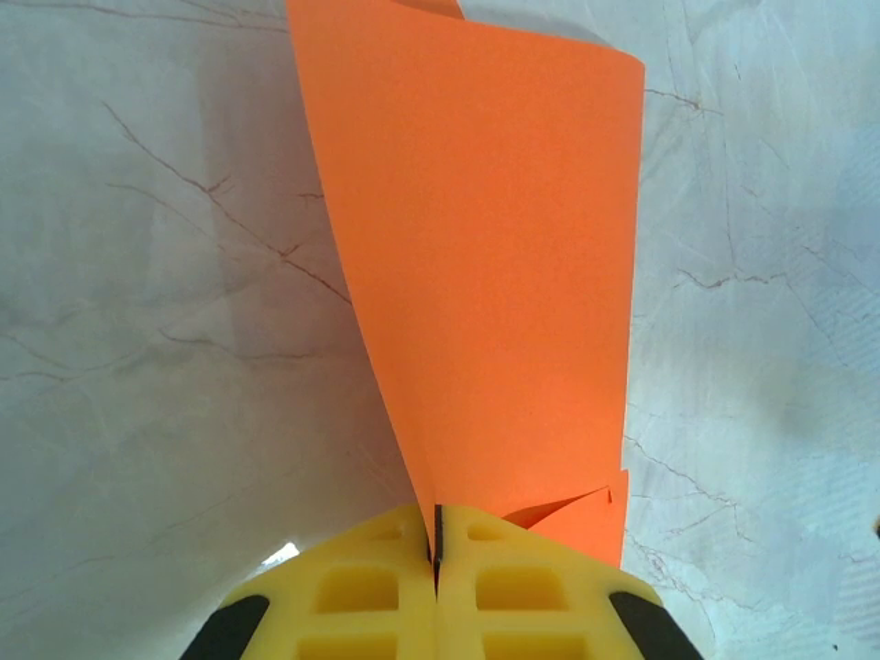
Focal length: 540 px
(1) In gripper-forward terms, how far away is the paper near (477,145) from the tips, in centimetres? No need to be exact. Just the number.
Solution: 3
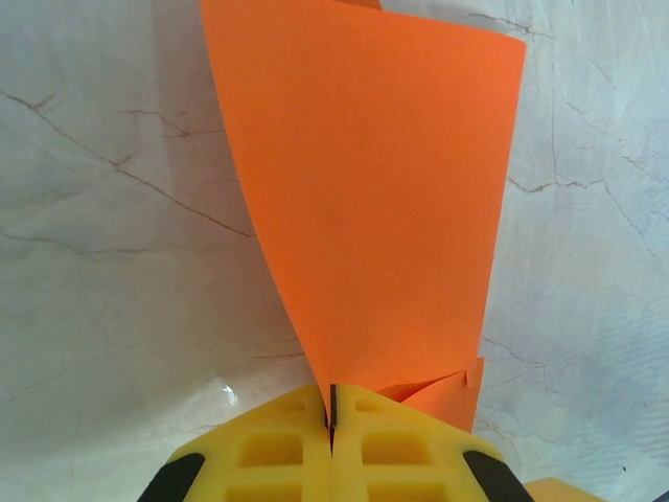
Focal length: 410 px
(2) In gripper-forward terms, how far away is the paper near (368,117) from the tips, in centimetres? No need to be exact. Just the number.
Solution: 3
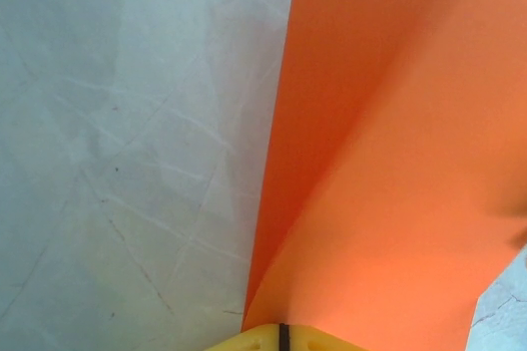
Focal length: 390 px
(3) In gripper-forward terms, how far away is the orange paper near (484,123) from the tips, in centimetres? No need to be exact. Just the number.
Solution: 4
